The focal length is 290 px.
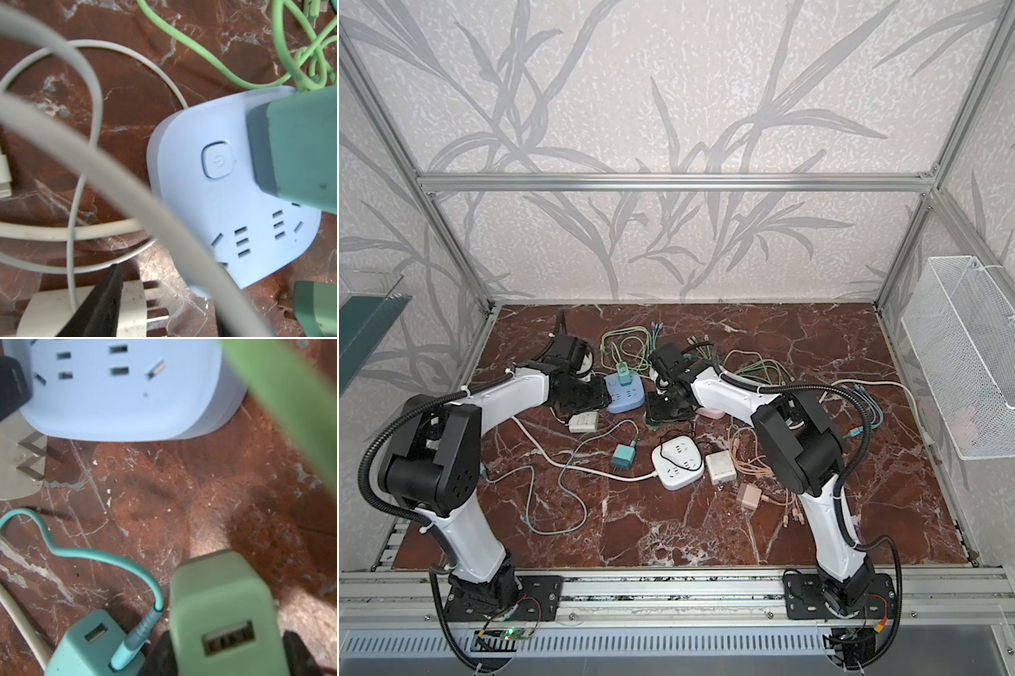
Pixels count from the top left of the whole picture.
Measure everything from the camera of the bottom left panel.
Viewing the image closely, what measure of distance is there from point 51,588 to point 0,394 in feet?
0.409

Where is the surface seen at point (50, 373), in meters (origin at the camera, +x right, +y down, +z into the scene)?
(-0.042, -0.047, 0.114)

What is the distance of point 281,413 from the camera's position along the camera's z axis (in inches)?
3.62

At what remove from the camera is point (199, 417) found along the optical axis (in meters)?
0.086

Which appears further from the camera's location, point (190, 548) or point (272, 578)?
point (190, 548)

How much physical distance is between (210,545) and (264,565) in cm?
2.5

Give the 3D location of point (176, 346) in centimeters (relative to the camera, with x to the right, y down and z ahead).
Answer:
(0.3, -4.5, 8.3)

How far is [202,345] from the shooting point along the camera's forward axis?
7.9 cm

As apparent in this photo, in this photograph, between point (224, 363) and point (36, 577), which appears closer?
point (224, 363)

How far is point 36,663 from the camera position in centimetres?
23.8

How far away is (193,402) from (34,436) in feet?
0.375

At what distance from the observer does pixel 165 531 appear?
0.464 ft

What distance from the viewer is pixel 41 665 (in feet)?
0.703

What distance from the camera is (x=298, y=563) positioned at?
0.106 m

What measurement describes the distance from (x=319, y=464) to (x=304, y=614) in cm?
5.7

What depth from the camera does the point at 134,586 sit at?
16.2cm

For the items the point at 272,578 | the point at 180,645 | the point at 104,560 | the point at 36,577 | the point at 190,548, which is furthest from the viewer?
the point at 36,577
